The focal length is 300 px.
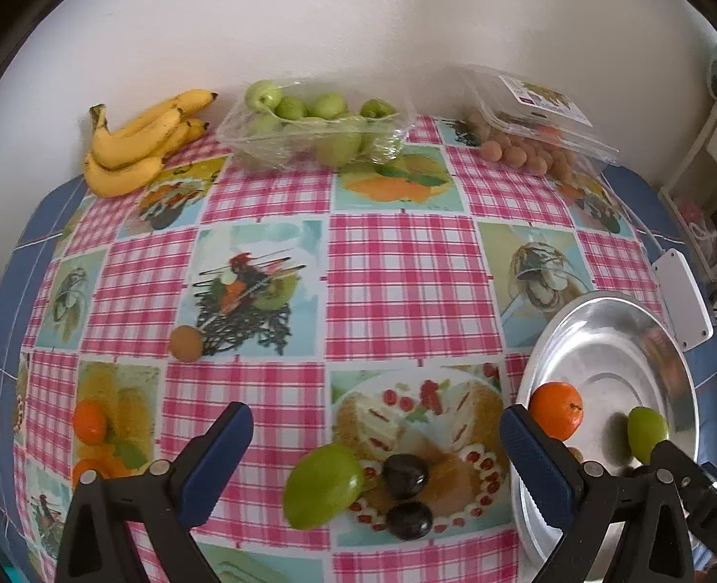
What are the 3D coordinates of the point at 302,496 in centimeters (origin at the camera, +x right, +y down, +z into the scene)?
(-2.9, 10.1, 12.1)

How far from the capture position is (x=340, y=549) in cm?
12.7

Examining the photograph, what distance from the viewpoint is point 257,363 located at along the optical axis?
184 millimetres

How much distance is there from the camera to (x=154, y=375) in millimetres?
179

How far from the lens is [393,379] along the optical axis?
179 millimetres

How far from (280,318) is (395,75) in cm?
32.2

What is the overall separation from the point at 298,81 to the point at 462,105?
21.0 cm

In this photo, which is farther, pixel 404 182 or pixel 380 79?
pixel 380 79

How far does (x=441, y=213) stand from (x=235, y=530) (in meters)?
0.286

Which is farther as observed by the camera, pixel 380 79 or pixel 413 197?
pixel 380 79

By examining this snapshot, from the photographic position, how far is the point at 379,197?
0.252m

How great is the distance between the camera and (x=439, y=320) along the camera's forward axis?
0.653 ft

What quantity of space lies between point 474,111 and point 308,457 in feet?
1.349

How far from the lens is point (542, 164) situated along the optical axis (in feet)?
0.899

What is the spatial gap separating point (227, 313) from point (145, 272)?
0.109 m

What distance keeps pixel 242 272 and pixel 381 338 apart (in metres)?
0.117

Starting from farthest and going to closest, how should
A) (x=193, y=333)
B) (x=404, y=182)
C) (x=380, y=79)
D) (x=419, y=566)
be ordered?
(x=380, y=79), (x=404, y=182), (x=193, y=333), (x=419, y=566)

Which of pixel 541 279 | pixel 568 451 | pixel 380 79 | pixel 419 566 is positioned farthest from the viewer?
pixel 380 79

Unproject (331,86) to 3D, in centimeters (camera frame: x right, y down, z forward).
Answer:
(-3.5, -24.6, 29.3)

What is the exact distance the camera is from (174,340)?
0.171m

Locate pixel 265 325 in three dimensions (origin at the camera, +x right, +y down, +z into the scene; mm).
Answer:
(-64, 22, 198)

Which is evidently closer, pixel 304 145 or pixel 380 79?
pixel 304 145

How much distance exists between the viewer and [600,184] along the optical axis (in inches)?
11.03
